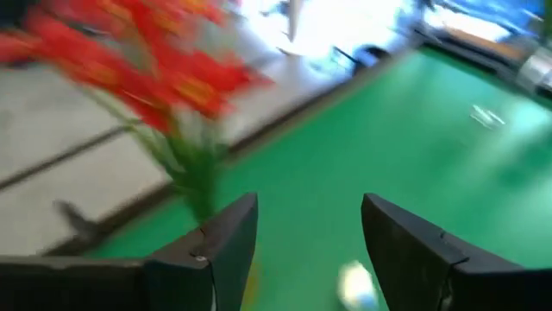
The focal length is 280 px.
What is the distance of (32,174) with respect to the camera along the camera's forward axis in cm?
140.9

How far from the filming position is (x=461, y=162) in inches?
17.28

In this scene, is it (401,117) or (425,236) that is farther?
(401,117)

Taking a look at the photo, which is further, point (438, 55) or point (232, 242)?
point (438, 55)

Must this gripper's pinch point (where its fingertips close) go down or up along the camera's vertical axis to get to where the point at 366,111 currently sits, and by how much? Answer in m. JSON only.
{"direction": "up", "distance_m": 0.105}

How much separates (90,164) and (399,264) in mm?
1708

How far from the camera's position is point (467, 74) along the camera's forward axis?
60.4cm

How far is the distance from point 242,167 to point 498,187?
0.38 metres

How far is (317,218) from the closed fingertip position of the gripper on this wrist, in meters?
0.26

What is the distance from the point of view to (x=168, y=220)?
354mm

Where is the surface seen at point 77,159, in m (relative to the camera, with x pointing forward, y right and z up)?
(1.466, -1.067, -0.006)

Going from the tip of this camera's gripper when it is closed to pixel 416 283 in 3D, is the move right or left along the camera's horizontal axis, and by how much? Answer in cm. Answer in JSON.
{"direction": "right", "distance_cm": 2.2}

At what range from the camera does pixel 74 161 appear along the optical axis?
57.54 inches

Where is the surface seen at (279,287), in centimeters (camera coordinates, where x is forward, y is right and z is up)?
(30.9, 0.1, -14.3)

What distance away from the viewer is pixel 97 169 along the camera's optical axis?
1.43 m

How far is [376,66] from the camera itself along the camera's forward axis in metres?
0.60

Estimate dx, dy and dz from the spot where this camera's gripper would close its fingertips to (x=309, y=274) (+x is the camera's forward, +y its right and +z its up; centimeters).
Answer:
(20.9, 2.5, -11.3)

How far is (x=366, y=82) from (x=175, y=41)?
0.49 metres

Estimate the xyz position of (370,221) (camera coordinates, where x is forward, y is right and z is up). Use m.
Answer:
(0.088, 0.029, -0.020)

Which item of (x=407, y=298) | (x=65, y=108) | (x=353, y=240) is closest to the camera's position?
(x=407, y=298)

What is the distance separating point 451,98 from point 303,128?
0.32 metres

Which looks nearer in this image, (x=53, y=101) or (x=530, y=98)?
(x=530, y=98)

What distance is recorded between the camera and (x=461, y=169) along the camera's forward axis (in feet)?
1.41

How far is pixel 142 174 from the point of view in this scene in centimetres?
142.0

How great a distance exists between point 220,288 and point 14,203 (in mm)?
1744

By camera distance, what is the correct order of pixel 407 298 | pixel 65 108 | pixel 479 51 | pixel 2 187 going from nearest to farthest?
pixel 407 298 → pixel 479 51 → pixel 2 187 → pixel 65 108

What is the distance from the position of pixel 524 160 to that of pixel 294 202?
0.39m
